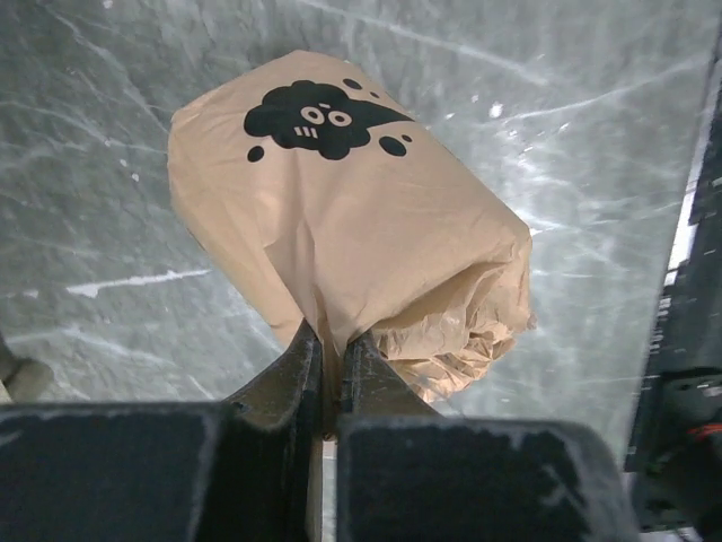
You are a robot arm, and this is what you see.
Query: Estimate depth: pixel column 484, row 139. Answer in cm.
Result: around 27.8 cm
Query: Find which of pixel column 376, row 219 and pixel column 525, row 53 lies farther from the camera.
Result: pixel column 525, row 53
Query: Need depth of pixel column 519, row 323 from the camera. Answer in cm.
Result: around 16.3 cm
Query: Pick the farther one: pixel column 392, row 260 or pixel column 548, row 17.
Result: pixel column 548, row 17
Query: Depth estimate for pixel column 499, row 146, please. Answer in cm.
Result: around 28.0 cm
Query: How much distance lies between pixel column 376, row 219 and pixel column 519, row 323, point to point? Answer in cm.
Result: around 7.3 cm
